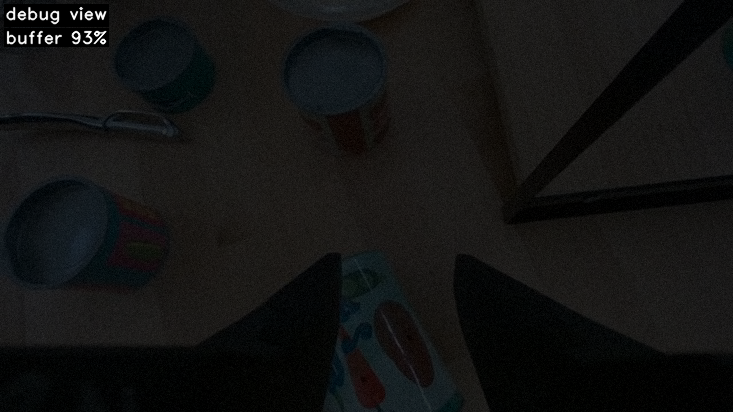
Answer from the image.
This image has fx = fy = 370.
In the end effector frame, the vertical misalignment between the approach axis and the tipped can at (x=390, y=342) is 6 cm down.
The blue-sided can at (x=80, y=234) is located 20 cm from the end effector's fingertips.
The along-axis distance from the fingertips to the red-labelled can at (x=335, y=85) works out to 13 cm.
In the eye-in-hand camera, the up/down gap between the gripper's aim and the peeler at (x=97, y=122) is 2 cm up.
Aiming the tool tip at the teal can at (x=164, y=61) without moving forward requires 16 cm to the left and 6 cm up.
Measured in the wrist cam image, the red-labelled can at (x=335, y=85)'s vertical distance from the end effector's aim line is 5 cm up.
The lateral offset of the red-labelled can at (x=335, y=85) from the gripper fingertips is 3 cm to the left.
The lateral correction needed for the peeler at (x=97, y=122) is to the left.
